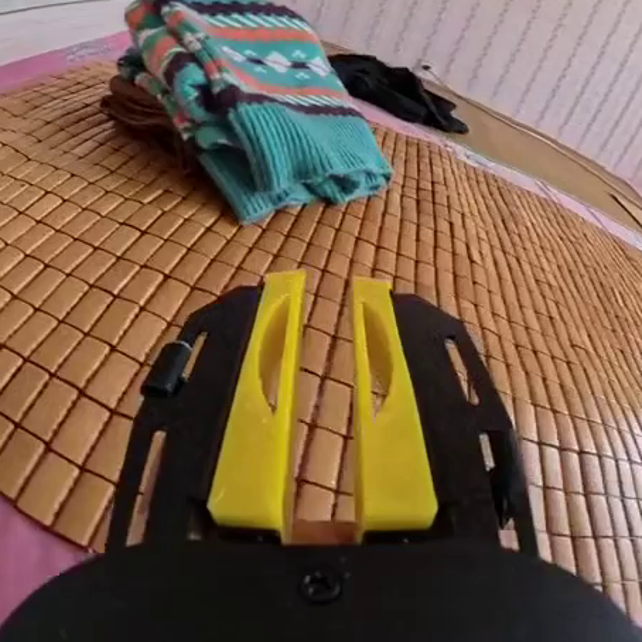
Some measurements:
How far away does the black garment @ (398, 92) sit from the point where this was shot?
Roughly 93.3 cm.
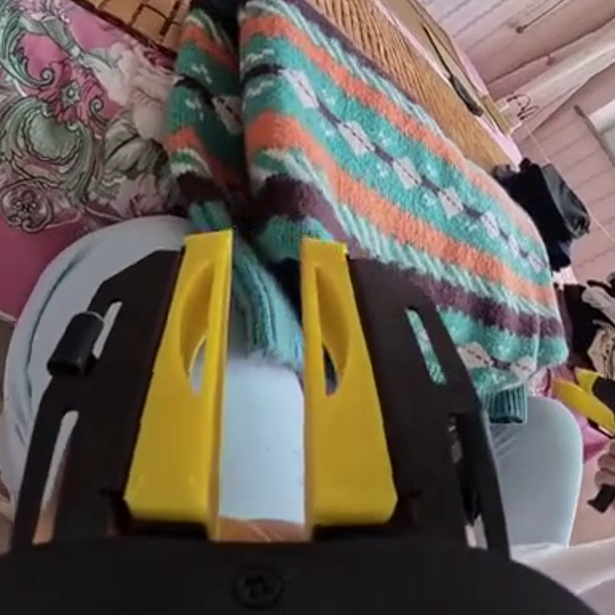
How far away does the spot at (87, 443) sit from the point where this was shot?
Roughly 6.9 cm.
